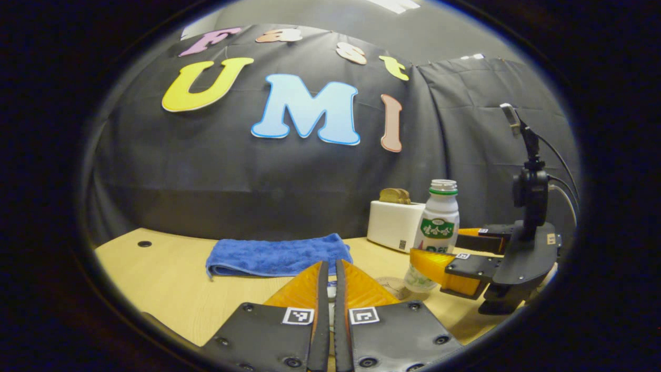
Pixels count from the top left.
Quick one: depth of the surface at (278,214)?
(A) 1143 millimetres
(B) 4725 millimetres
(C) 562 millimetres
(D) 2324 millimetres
(C)
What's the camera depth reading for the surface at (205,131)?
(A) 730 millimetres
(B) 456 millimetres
(B)
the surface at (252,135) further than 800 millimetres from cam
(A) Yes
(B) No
(B)
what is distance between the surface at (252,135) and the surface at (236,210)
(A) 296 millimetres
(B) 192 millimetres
(A)
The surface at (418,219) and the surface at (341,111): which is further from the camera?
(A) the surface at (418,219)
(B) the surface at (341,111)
(B)
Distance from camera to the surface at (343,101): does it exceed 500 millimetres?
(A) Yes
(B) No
(A)
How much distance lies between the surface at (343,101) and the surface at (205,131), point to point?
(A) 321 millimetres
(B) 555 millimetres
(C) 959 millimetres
(B)
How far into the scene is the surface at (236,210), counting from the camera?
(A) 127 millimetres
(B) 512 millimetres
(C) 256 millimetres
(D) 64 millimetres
(B)
